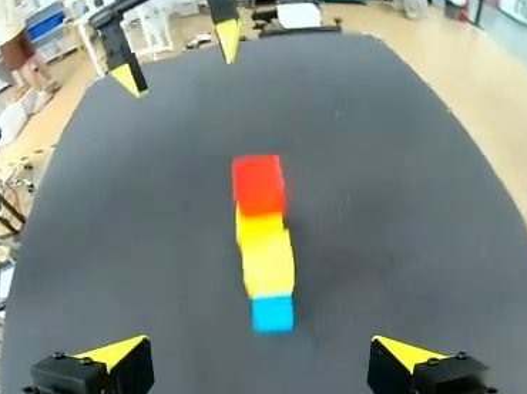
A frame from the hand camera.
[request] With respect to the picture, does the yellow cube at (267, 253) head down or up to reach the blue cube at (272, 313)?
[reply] down
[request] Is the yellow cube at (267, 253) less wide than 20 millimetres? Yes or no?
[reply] no
